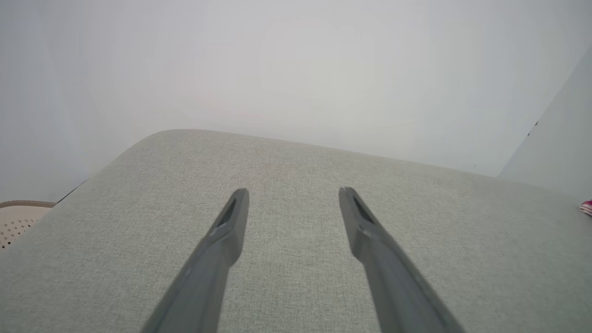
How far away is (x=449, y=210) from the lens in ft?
1.105

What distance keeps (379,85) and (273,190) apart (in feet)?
1.439

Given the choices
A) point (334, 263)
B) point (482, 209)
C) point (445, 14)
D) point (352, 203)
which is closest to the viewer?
point (352, 203)

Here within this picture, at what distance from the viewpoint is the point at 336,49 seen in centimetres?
55.0

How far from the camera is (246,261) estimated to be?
22.5 cm

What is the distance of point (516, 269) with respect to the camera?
0.257m

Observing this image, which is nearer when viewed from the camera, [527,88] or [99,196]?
[99,196]

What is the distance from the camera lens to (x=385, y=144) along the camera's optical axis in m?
0.687

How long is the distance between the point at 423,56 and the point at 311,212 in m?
0.511

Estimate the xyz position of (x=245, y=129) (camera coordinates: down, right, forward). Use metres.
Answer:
(-0.085, -0.144, 0.660)

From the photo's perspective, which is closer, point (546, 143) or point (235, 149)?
point (235, 149)

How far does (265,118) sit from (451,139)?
1.829ft

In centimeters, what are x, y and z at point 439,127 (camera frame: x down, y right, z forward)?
(-9.1, 42.1, 65.5)

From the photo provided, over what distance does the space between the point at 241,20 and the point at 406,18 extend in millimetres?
379

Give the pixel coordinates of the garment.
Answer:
(587, 208)

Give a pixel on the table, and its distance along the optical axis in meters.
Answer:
(138, 241), 0.230 meters

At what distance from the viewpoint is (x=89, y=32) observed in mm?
524

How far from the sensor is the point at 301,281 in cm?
21.7

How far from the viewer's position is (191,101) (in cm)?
61.9
